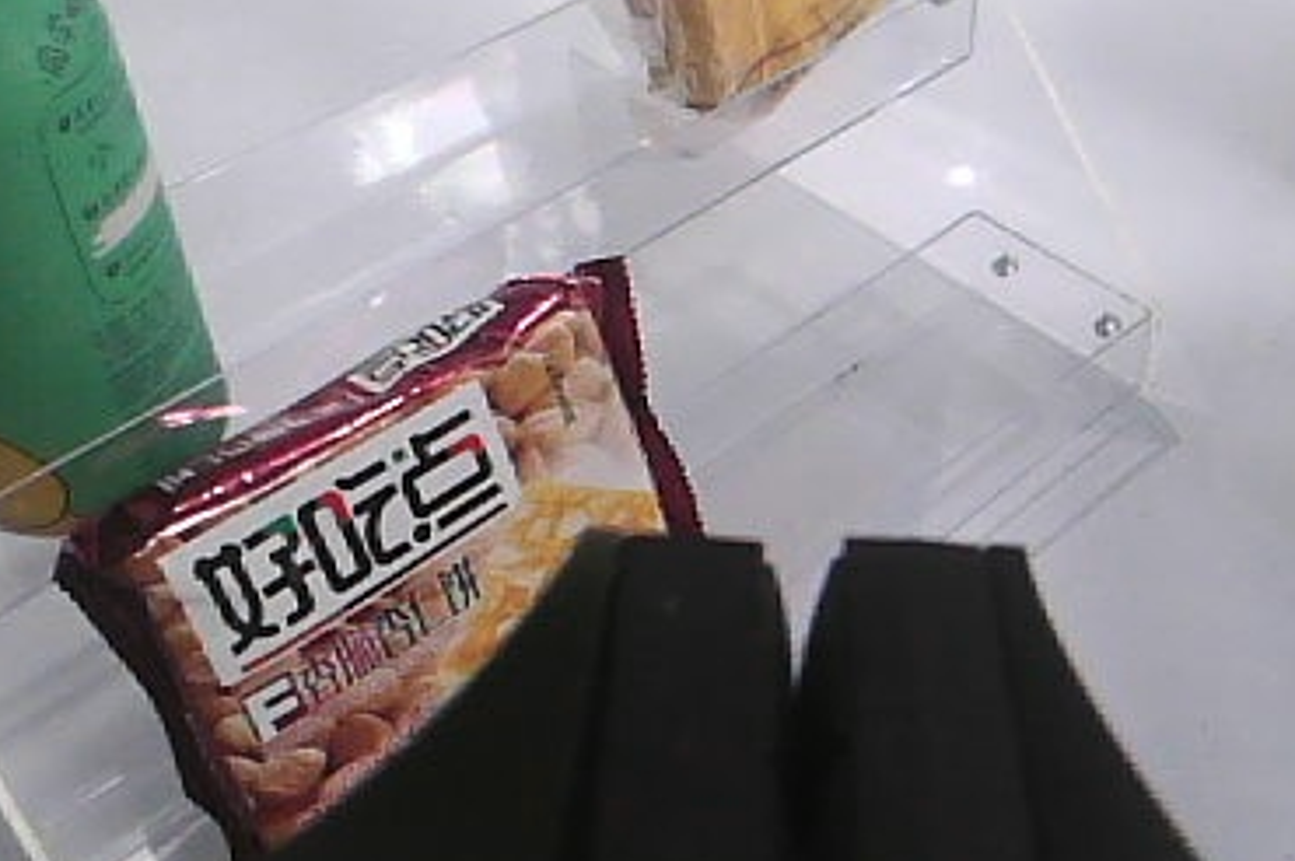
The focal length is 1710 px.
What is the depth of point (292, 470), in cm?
37.3
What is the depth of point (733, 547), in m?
0.11
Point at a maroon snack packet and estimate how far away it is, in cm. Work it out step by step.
Position in the image: (299, 593)
Endpoints: (156, 700), (647, 402)
Apparent size = √((647 − 156)² + (700 − 402)²) = 574 px
True size ≈ 13.1 cm
Depth = focal length × true size ÷ apparent size = 1710 × 13.1 ÷ 574 = 39.0 cm
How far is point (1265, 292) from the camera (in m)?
0.60
